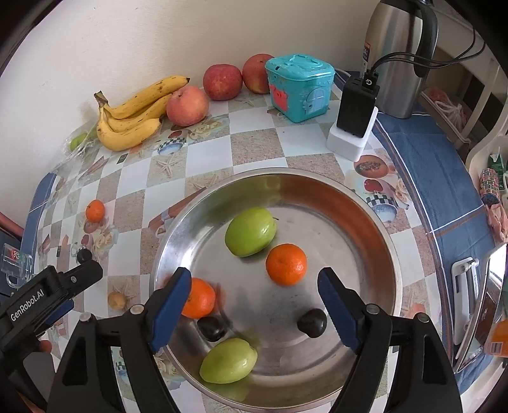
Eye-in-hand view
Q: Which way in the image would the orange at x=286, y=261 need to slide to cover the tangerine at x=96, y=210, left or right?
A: left
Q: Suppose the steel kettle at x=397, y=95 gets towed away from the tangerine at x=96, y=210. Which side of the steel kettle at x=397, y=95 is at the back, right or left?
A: left
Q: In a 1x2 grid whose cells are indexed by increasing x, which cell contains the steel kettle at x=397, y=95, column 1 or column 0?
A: column 1
